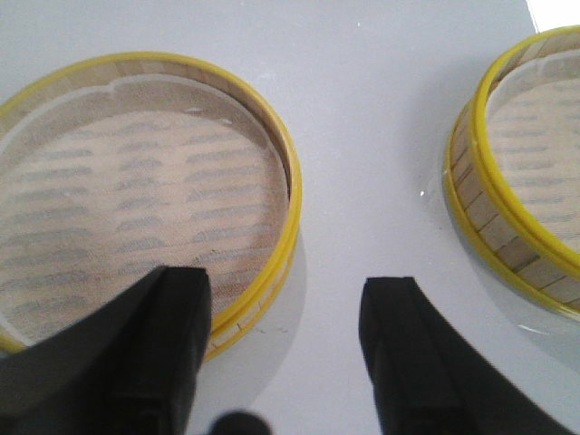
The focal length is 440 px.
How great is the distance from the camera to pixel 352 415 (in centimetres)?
28.0

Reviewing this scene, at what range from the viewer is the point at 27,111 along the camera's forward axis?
0.319 m

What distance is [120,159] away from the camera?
0.336 m

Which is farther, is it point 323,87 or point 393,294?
point 323,87

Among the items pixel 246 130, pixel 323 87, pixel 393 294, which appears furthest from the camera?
pixel 323 87

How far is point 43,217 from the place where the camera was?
0.309 metres

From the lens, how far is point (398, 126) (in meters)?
0.378

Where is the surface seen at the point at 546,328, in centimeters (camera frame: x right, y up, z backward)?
(17.5, -9.0, -30.7)

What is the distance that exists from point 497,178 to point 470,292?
8.7 cm

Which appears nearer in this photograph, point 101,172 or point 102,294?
point 102,294

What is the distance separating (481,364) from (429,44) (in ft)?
1.287

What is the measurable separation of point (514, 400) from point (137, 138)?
32.4cm

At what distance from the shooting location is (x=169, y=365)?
0.268 feet

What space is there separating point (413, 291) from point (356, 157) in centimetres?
26.8

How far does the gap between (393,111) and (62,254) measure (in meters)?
0.279

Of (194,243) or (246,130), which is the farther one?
(246,130)

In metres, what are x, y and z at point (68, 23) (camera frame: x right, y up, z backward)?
(-0.210, 0.164, -0.423)

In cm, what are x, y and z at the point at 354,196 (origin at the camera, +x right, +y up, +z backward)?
(5.0, 0.1, -34.9)

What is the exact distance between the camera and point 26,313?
0.909 ft

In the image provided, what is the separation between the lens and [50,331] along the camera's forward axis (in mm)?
273

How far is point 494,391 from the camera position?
0.073 metres

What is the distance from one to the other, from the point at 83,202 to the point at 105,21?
20.3 cm

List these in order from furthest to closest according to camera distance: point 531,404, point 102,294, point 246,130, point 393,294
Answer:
point 246,130 → point 102,294 → point 393,294 → point 531,404
